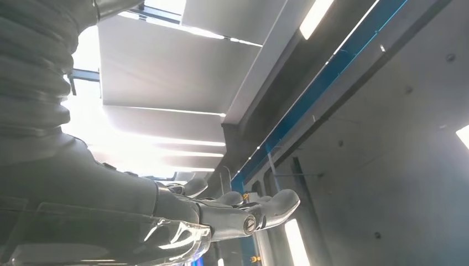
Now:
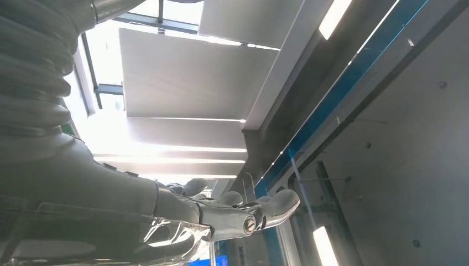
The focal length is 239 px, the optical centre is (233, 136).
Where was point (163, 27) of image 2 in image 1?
[145, 14]
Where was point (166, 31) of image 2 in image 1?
[147, 18]
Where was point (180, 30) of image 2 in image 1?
[162, 18]
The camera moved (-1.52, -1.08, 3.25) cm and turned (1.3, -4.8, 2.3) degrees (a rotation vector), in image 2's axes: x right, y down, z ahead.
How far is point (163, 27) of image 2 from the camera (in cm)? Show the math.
Same point in image 1: (145, 14)
Lens distortion: small
Without the rotation = (145, 14) rotated by (-1.3, 4.8, -2.3) degrees = (163, 27)
Shift in x = 163 − 163 = 0 px, too small to triangulate
Depth ≈ 352.8 cm
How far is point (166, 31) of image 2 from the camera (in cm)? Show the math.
Same point in image 1: (147, 18)
Lens distortion: small
Without the rotation = (147, 18) rotated by (-1.3, 4.8, -2.3) degrees = (165, 31)
Shift in x = 165 − 166 = -1 px, too small to triangulate
Depth ≈ 354.0 cm
